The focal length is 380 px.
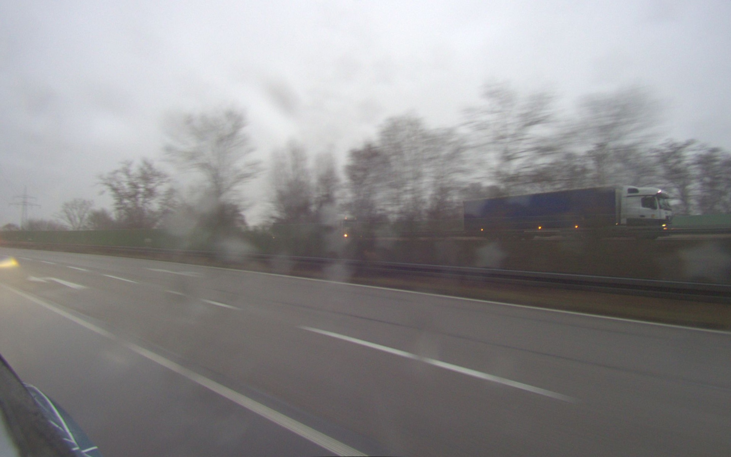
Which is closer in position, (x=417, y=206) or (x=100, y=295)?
(x=100, y=295)

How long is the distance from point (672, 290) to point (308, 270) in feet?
34.3

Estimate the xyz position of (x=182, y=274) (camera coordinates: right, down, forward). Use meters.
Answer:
(-6.51, 1.69, 13.95)

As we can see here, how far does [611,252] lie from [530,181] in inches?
253

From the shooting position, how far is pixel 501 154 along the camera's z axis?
84.0 ft

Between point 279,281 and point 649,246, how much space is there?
18.6m

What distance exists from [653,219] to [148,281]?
22.9 meters

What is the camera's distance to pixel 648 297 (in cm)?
715

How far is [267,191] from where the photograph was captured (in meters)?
35.2

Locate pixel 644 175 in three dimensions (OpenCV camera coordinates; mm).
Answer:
(13291, -2350, 17775)

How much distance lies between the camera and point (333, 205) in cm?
3414

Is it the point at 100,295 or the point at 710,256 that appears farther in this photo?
the point at 710,256

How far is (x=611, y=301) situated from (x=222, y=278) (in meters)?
11.1

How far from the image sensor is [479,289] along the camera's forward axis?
9248mm

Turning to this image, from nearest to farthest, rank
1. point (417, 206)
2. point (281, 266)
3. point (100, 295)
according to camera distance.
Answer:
point (100, 295) < point (281, 266) < point (417, 206)

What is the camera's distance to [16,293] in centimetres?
998

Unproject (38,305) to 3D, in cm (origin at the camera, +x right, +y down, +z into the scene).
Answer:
(-689, 164, 816)

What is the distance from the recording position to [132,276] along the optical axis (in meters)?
13.9

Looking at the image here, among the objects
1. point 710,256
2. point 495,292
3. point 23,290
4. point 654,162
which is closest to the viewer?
point 495,292

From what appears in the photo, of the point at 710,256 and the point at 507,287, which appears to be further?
the point at 710,256

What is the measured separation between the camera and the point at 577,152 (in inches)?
791

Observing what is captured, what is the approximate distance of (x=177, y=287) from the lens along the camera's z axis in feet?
35.3

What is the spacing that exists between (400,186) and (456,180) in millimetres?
4391
